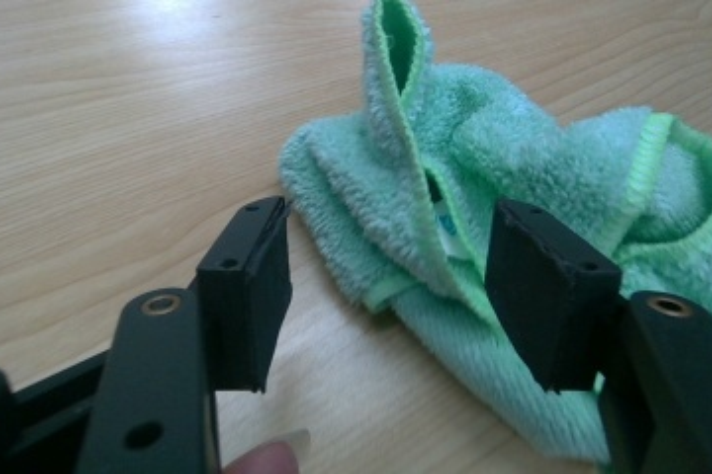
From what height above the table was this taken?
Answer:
The camera is at 0.137 m.
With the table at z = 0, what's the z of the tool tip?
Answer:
The drop is 0.050 m.
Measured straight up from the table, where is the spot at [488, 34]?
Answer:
Its height is 0.000 m.
